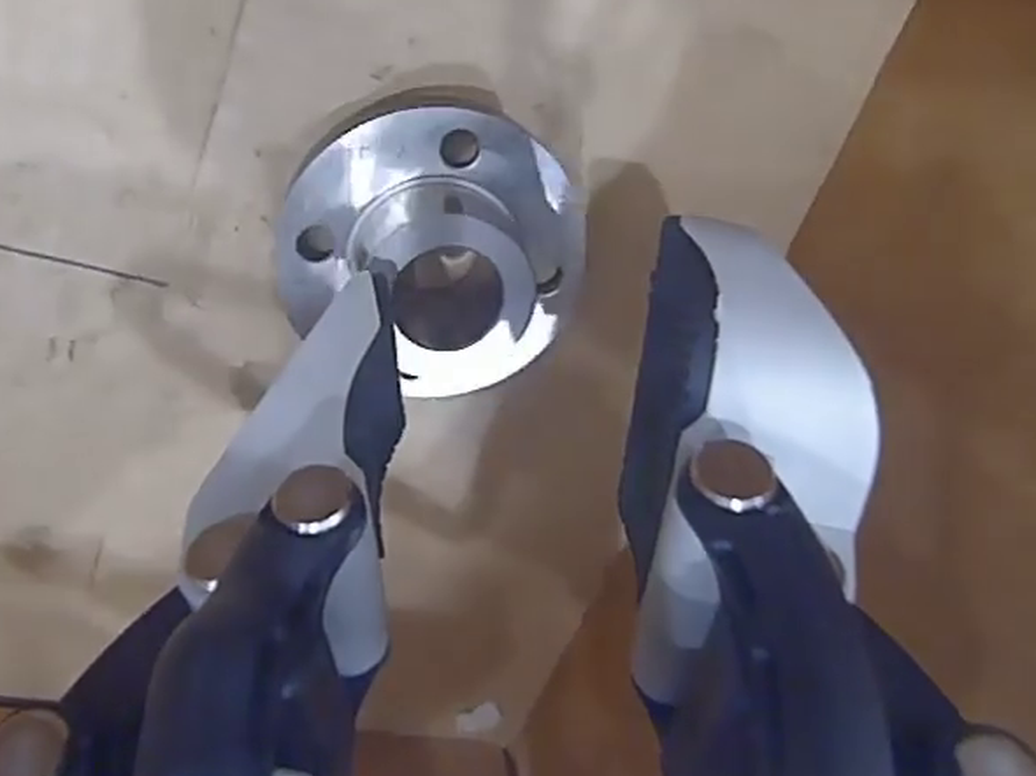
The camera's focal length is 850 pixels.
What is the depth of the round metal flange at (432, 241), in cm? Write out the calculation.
True span ≈ 5.4 cm
Endpoints: (302, 167), (564, 318)
Span in the image = sqrt((564 - 302)^2 + (318 - 167)^2) = 302 px
Depth = focal length * true span / span in the image = 850 * 5.4 / 302 = 15.2 cm
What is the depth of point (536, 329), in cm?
15.8
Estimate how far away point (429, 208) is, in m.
0.145
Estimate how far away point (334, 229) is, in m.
0.147
